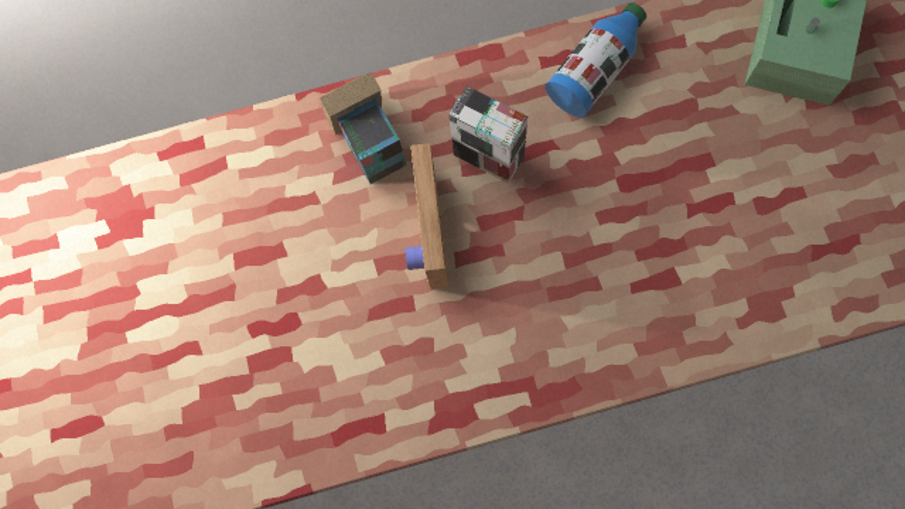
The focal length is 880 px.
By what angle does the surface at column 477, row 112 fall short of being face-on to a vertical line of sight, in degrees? 0°.
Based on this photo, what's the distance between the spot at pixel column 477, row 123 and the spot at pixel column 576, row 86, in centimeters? 15.4 centimetres.
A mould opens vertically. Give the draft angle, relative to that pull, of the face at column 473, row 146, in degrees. 0°.
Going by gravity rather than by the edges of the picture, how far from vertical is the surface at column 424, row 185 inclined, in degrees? 90°.
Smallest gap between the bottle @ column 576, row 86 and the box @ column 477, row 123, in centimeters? 8.1 centimetres.
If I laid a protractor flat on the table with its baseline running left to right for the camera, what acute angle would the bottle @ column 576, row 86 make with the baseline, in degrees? 52°.
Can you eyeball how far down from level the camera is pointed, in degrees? 74°.
